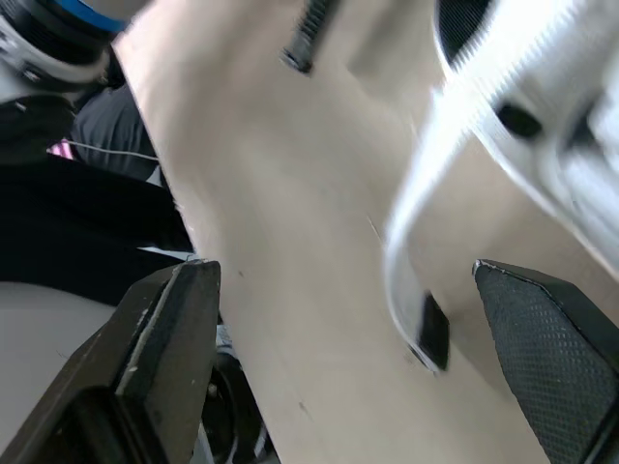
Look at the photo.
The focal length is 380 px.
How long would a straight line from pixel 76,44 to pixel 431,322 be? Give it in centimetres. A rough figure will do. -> Approx. 21 cm
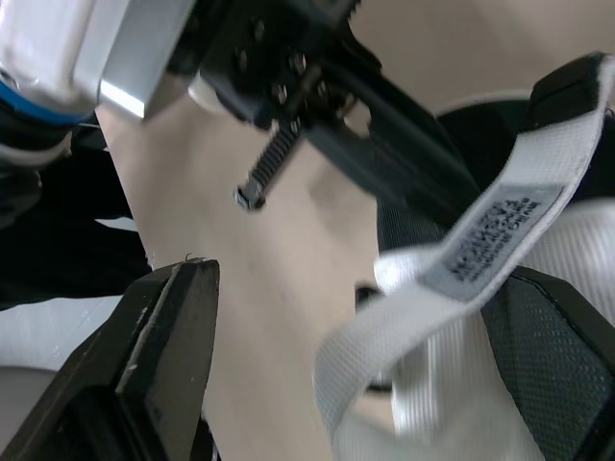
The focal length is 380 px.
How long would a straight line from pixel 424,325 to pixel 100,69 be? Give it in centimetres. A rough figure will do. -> Approx. 9 cm
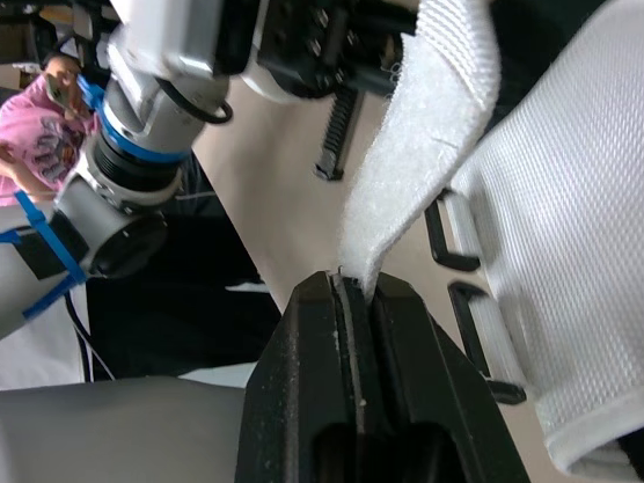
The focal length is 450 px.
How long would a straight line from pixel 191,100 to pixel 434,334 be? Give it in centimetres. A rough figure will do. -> Approx. 22 cm
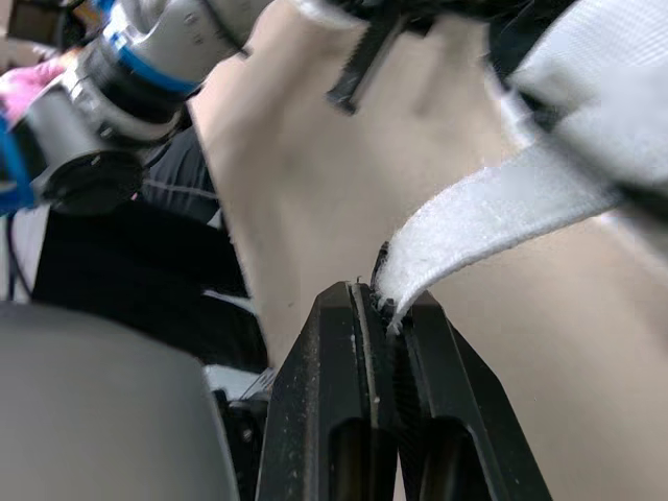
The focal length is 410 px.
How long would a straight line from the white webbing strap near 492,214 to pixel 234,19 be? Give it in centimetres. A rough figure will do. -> Approx. 19 cm
